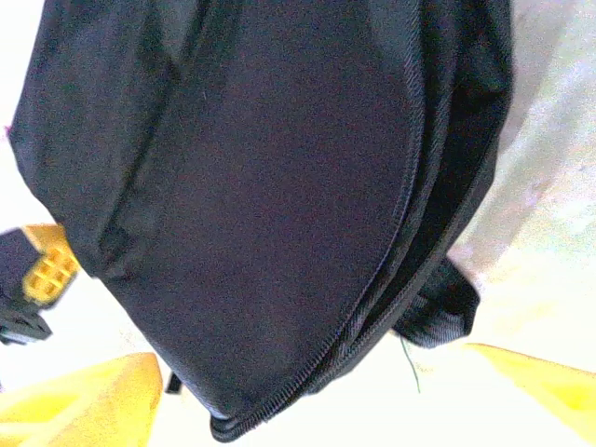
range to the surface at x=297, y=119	18.3 centimetres
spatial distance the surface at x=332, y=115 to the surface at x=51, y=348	47.9 centimetres
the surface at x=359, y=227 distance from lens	15.0 centimetres
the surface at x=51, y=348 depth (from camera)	45.0 centimetres
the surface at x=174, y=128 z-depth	23.5 centimetres
